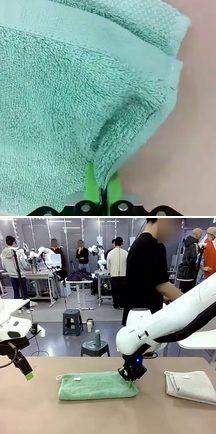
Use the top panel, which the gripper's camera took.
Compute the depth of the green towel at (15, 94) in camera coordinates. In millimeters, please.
147
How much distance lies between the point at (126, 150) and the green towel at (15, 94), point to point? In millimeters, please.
78
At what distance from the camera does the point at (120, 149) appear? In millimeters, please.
141
